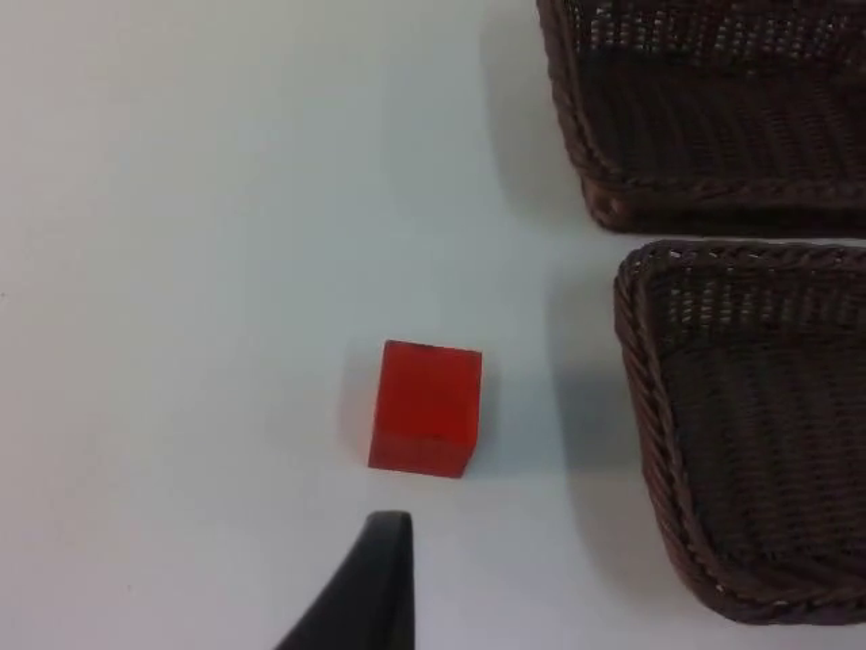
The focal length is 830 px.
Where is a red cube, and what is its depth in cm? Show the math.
Pixel: (426, 409)
Edge pixels: (420, 473), (435, 346)
Apparent size = sqrt((435 - 420)**2 + (473 - 346)**2) = 128 px
True size ~ 6.5 cm
Depth = focal length * true size / apparent size = 830 * 6.5 / 128 = 42.1 cm
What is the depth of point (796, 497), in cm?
43.3
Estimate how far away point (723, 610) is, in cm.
35.3
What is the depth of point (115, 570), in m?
0.382
